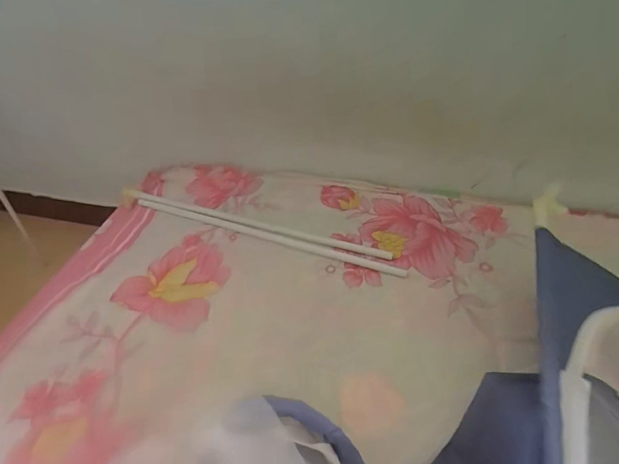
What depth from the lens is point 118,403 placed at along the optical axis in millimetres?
479

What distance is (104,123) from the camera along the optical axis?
0.892 meters

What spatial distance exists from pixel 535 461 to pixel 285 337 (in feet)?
1.088

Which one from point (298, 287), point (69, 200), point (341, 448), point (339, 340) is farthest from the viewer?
point (69, 200)

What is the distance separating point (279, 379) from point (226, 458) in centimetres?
12.3

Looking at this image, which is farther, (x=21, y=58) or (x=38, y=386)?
(x=21, y=58)

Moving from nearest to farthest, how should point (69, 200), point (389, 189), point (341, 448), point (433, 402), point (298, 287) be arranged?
point (341, 448) < point (433, 402) < point (298, 287) < point (389, 189) < point (69, 200)

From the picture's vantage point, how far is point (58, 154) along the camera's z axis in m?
1.044

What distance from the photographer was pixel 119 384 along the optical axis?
0.502 metres

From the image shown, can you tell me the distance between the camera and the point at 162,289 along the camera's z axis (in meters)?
0.624

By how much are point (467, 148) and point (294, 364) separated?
0.526 m

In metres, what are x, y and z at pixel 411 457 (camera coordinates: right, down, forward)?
(0.121, 0.268, 0.420)

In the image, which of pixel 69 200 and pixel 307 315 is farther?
pixel 69 200

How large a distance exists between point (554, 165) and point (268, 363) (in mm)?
705

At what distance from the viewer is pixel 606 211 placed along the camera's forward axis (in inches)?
30.46

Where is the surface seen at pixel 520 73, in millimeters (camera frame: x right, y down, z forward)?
(358, -268, 599)

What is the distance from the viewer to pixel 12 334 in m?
0.595

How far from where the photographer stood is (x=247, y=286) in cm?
62.5

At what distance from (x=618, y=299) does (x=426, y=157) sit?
0.393 m

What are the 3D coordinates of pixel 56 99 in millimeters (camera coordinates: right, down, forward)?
(-632, -331, 883)

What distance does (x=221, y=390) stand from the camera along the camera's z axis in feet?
1.593

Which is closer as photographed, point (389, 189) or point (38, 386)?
point (38, 386)

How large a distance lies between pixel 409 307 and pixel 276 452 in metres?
0.300
